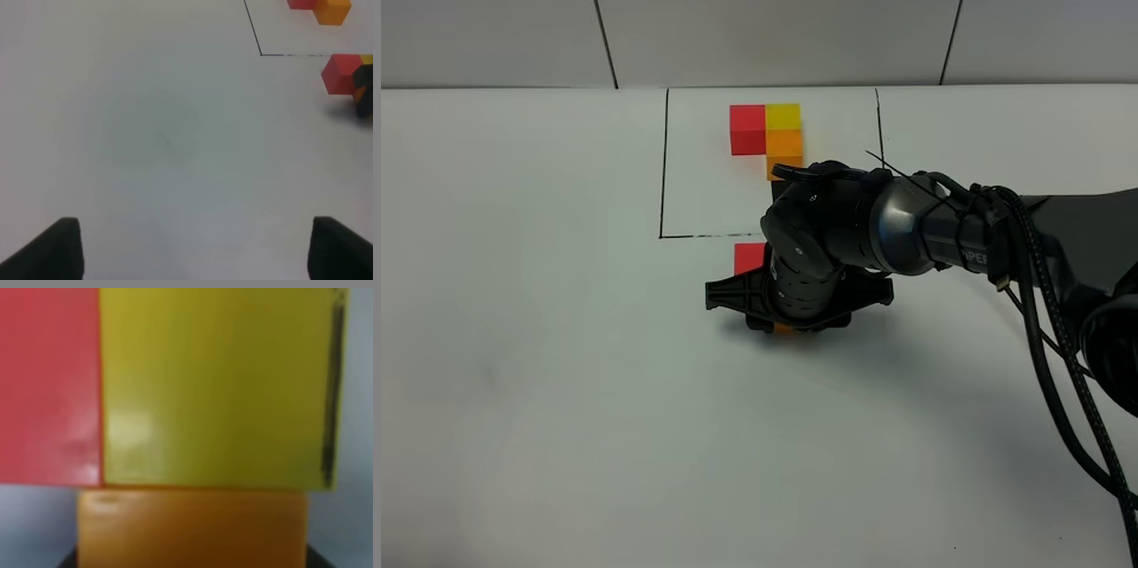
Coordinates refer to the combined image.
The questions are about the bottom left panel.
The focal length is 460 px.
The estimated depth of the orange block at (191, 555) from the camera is 8.0 centimetres.
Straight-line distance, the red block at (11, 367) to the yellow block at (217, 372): 3.1 centimetres.
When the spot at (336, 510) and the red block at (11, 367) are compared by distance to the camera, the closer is the red block at (11, 367).
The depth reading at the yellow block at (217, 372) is 7.3 centimetres.
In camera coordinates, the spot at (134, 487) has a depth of 7.8 centimetres.
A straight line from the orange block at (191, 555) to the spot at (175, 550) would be 0.3 centimetres long.
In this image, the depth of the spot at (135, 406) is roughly 7.3 centimetres.
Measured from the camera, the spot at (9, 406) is 7.2 centimetres away.
